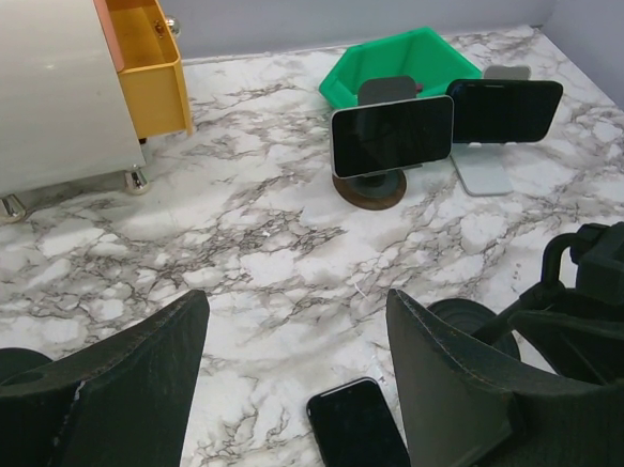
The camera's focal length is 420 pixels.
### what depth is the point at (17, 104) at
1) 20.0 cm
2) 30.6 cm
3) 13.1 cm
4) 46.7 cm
2)

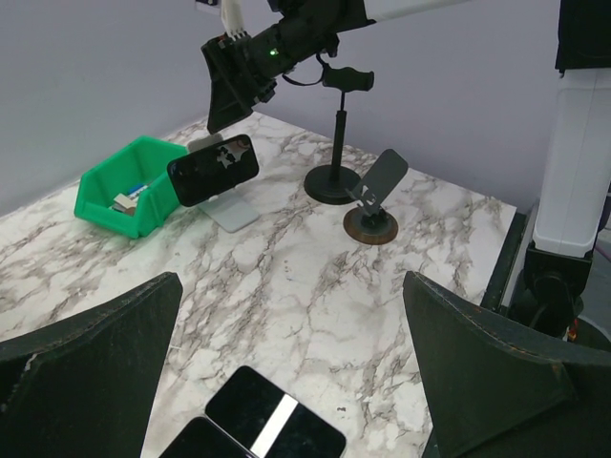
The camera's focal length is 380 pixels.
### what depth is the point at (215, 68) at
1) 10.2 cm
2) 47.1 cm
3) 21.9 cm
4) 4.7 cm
2)

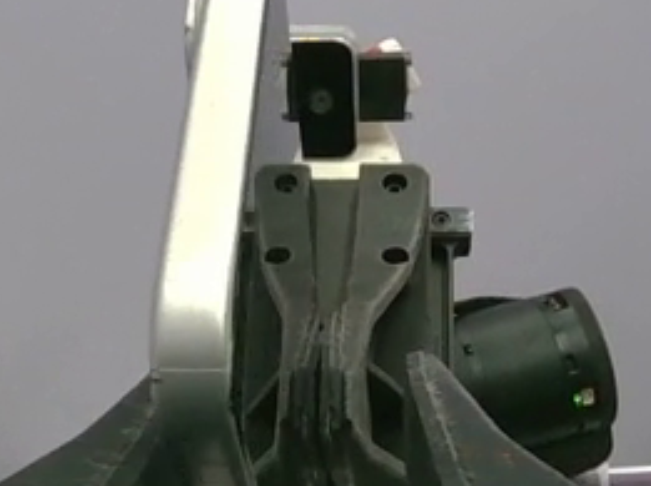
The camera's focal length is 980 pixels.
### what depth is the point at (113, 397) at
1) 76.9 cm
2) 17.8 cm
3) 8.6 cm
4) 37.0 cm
1)

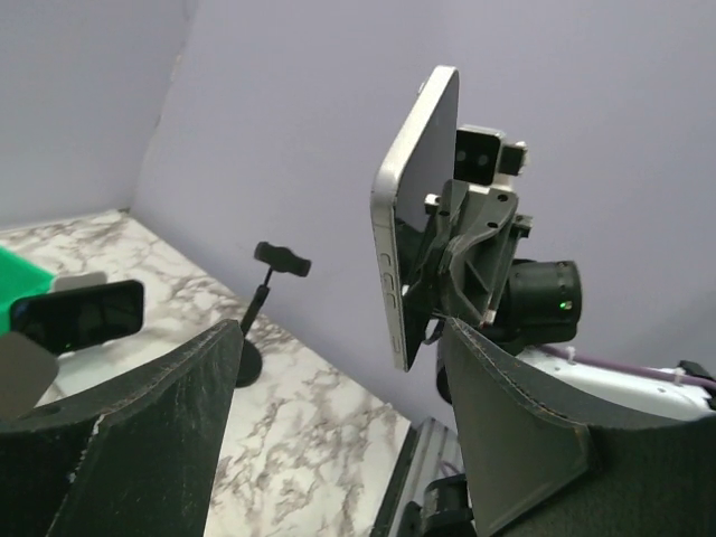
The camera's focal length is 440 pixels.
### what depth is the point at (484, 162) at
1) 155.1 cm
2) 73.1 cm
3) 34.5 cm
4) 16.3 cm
3)

